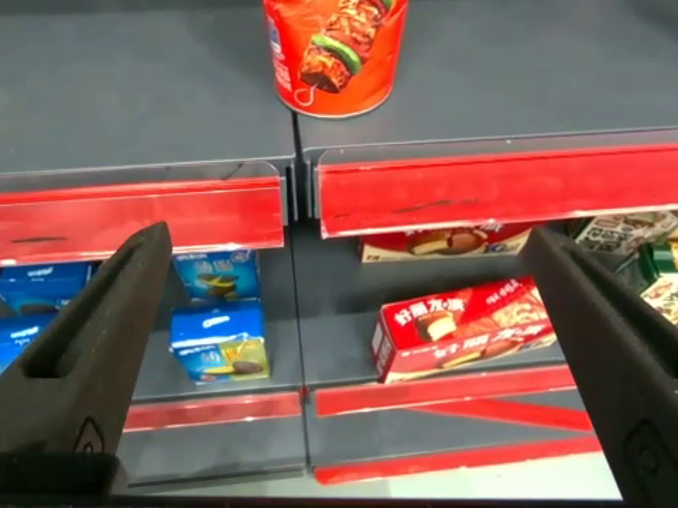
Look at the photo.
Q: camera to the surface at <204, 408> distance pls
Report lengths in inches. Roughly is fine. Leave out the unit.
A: 22
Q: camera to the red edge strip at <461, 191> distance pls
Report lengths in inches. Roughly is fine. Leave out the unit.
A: 10
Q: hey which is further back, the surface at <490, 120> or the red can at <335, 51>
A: surface at <490, 120>
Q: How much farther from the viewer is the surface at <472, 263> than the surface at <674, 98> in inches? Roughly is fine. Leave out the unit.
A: 16
